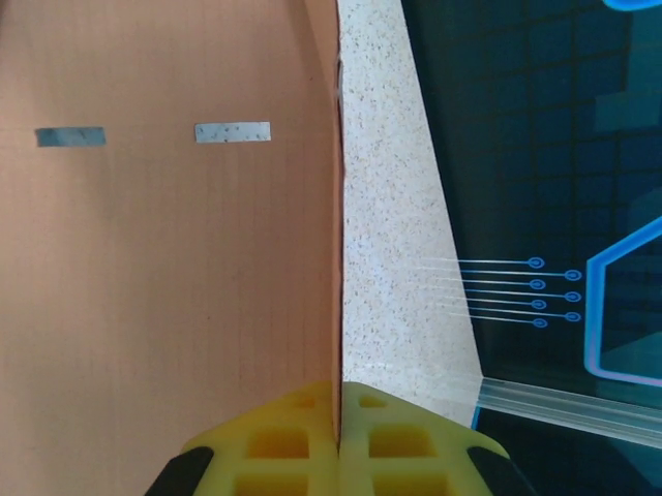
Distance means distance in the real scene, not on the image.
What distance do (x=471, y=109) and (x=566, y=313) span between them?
301 millimetres

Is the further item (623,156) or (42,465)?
(623,156)

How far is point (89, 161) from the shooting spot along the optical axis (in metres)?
0.11

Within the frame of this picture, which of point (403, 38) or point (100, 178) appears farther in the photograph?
point (403, 38)

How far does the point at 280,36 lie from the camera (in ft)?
0.35

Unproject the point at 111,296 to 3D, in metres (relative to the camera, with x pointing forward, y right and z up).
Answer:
(0.114, -0.063, -0.012)

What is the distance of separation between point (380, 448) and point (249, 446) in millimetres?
23

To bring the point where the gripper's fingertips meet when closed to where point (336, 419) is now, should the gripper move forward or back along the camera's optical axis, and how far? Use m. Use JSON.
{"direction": "back", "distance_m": 0.022}

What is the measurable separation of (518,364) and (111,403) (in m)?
0.63

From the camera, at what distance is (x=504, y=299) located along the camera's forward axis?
1.802ft

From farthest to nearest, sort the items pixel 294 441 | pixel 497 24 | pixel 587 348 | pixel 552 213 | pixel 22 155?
pixel 587 348 > pixel 552 213 > pixel 497 24 > pixel 22 155 > pixel 294 441

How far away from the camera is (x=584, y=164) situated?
0.39 meters

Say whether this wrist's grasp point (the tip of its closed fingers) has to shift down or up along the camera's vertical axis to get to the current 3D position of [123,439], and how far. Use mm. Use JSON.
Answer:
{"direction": "down", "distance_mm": 20}

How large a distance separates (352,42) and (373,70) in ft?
0.11

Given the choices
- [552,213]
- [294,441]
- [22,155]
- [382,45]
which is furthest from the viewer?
[552,213]

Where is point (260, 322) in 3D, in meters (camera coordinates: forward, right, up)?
(0.121, -0.022, -0.021)

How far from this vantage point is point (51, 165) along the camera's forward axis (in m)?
0.11

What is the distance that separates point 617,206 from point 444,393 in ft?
0.90

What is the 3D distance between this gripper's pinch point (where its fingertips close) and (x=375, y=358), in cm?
23.9

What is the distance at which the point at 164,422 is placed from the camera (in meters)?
0.12

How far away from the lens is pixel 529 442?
61.6cm

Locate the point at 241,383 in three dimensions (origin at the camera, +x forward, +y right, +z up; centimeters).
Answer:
(12.3, -2.8, -4.0)

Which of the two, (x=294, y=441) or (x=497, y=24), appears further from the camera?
(x=497, y=24)

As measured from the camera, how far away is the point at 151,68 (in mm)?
110

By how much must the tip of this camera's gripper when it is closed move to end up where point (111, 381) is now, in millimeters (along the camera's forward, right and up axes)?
(23, -65, -3)

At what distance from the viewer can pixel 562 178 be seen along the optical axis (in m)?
0.41

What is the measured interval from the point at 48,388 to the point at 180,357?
0.119ft
